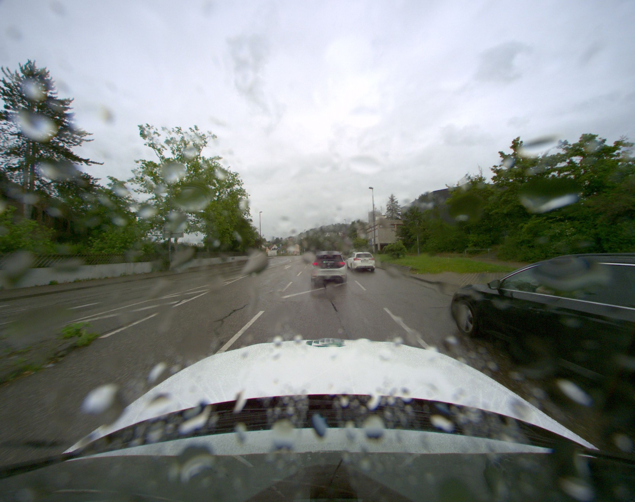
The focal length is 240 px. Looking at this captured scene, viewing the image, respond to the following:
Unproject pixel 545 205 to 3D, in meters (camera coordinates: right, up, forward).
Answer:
(18.40, 3.62, 19.58)

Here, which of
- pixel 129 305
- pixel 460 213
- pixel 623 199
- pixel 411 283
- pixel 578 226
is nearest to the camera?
pixel 129 305

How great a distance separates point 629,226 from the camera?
41.4 feet

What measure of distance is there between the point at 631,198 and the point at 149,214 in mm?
41046

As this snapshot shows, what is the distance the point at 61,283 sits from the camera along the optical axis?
13.3 meters

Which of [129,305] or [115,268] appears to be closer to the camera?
[129,305]

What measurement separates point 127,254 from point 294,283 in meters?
14.7

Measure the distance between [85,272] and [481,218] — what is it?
34873mm

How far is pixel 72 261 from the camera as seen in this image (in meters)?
14.0

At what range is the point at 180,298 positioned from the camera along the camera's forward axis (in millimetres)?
7803

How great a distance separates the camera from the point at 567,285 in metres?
2.65

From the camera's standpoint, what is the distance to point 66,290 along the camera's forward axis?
37.1ft

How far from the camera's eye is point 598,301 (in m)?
2.24

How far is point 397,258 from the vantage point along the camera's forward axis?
22.0 metres

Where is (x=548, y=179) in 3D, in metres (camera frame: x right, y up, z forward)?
(17.77, 5.41, 18.65)

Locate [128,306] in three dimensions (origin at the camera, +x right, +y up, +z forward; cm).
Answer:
(-567, -164, 697)

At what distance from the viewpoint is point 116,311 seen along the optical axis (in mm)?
6303

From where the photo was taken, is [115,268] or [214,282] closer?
[214,282]

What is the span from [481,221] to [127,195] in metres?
38.0

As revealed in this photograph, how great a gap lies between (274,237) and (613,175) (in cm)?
7123

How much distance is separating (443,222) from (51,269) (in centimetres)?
3953

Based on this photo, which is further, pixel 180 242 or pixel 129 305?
pixel 180 242

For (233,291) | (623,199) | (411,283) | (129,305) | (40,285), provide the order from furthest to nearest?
(623,199)
(40,285)
(411,283)
(233,291)
(129,305)
